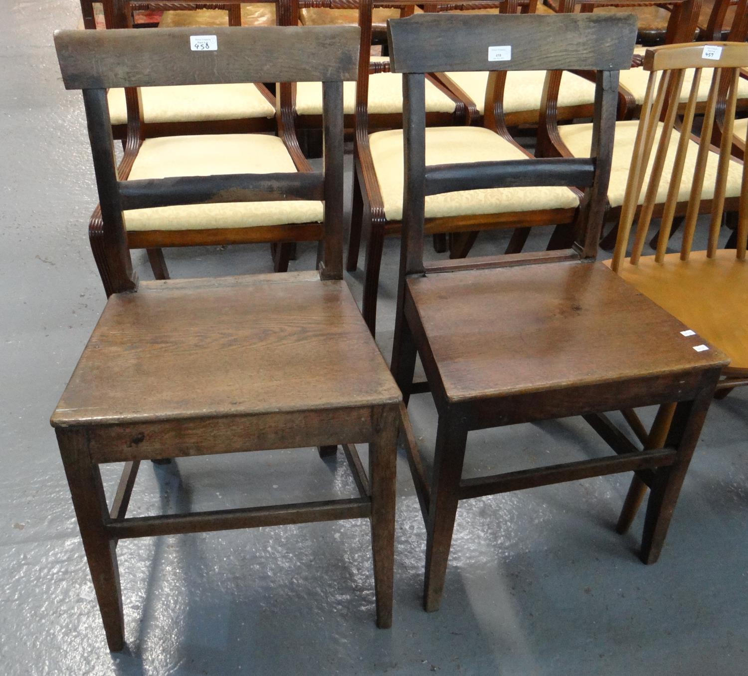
What's the minimum gripper opening that fits around the chair leg at pixel column 384, row 512 (cm)?
3 cm.
How long is the upholstered chair seat cushion at pixel column 454, row 153, measured along its longest visible side (cm)?
43 cm.
Give an estimate of the overall length of the dark horizontal back rail at pixel column 207, row 67. (in cm)
45 cm.
The dark horizontal back rail at pixel column 207, row 67 or the upholstered chair seat cushion at pixel column 454, row 153: which one is farther away from the camera?
The upholstered chair seat cushion.
